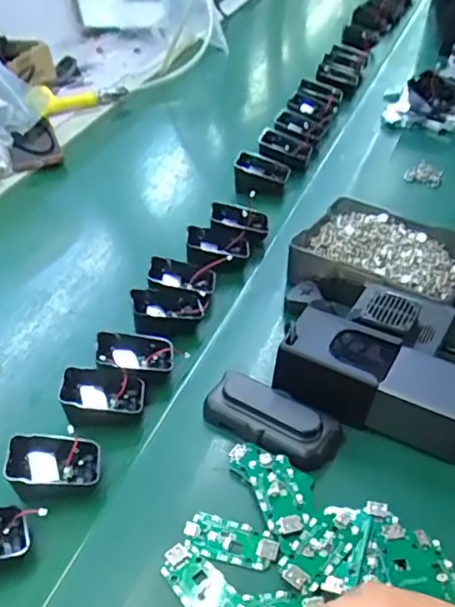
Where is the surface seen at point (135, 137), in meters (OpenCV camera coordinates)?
(-0.180, -0.308, 1.147)

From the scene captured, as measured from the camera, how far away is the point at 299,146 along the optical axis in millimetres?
832

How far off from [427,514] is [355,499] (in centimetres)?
5.1

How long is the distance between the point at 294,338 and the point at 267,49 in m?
1.47

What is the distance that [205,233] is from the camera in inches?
25.79

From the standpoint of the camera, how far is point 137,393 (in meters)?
0.48

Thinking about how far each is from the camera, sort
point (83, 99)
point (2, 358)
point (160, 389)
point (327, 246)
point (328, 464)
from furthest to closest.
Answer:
point (83, 99) > point (327, 246) > point (2, 358) > point (160, 389) > point (328, 464)

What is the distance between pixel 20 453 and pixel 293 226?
15.89 inches

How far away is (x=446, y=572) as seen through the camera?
35.9cm

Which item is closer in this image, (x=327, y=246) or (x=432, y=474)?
(x=432, y=474)

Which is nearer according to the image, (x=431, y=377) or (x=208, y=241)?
(x=431, y=377)

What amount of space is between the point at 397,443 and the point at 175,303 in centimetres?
24.8

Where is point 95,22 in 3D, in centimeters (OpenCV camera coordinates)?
(-31.7, -64.5, 144.5)

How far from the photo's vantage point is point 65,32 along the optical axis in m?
1.38

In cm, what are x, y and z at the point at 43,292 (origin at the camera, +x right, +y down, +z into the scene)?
(-20.6, -1.0, 63.1)

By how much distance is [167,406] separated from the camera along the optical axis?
0.50 meters

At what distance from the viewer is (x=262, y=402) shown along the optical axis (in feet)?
1.45

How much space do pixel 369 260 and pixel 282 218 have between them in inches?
8.73

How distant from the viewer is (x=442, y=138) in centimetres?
90.3

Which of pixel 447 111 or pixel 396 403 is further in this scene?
pixel 447 111

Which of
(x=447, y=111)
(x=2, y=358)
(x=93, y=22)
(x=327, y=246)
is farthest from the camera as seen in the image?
(x=93, y=22)

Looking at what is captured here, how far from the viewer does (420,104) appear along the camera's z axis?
0.91 meters

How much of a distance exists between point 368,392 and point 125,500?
0.20 metres
